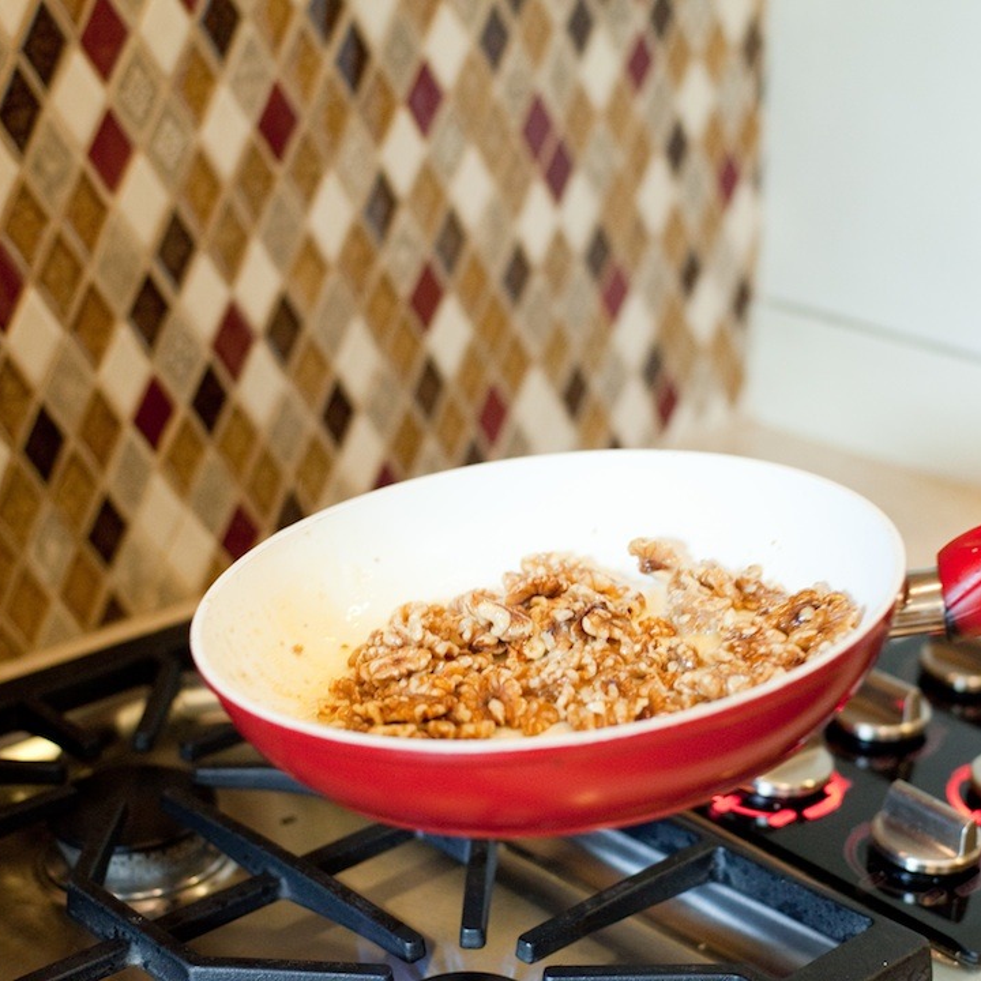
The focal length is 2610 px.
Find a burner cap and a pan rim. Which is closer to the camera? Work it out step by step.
Burner cap: pixel (135, 803), depth: about 106.2 cm
Pan rim: pixel (548, 737), depth: about 88.8 cm
Compare the depths: 88.8 < 106.2
Closer: pan rim
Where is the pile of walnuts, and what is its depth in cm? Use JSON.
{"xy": [581, 649], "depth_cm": 99.6}
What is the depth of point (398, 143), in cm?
126.4
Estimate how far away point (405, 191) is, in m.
1.276
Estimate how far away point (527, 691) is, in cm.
98.3
